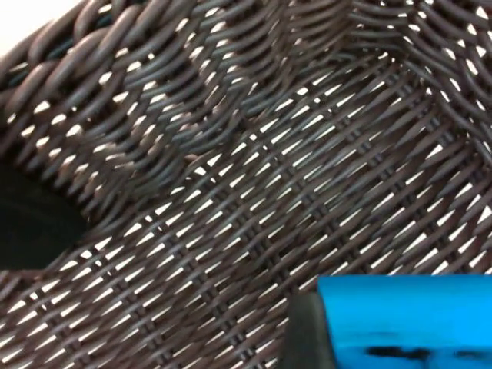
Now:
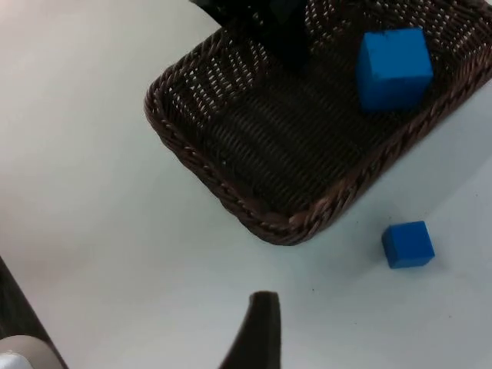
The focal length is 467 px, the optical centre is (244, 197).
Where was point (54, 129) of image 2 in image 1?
out of view
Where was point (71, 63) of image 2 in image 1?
out of view
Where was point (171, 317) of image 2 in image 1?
out of view
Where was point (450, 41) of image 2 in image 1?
out of view
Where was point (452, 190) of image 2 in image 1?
out of view
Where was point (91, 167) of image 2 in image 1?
out of view
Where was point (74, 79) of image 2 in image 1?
out of view
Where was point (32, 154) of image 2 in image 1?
out of view
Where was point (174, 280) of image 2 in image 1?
out of view
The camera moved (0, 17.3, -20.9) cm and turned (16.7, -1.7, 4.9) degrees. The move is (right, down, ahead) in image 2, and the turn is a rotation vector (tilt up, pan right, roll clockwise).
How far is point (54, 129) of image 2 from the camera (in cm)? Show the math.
Match in image 1: out of view, so can't triangulate
Estimated depth ≈ 46.8 cm
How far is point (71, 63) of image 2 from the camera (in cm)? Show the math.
Match in image 1: out of view, so can't triangulate
Estimated depth ≈ 50.1 cm
